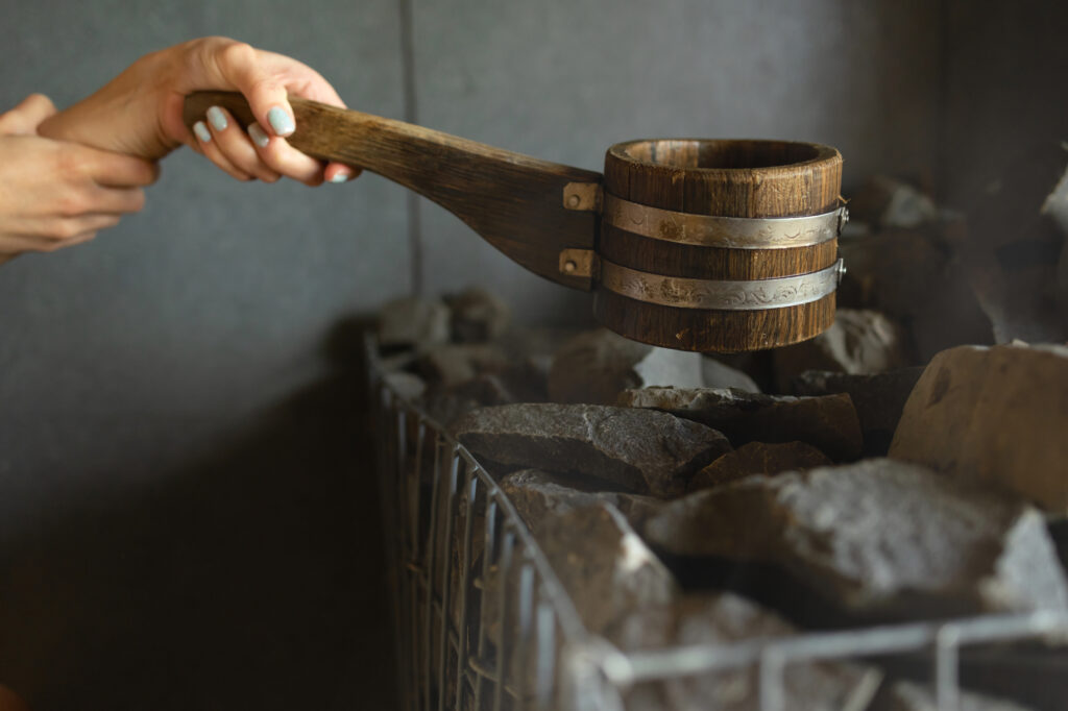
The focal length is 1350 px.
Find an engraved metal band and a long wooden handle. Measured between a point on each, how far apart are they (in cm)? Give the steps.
Engraved metal band: pixel (720, 290), depth ≈ 72.1 cm
Long wooden handle: pixel (453, 178), depth ≈ 80.9 cm
Offset in the image plane ≈ 16.4 cm
Depth offset = 80.9 - 72.1 = 8.8 cm
Straight-line distance = √(offset in the image plane² + depth offset²) = √(16.4² + 8.8²) = 18.6 cm
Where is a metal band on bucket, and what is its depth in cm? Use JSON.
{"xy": [722, 227], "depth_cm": 70.8}
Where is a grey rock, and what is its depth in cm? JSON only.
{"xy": [595, 443], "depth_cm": 72.2}
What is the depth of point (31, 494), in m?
1.202
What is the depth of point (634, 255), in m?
0.742
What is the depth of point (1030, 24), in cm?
109.7
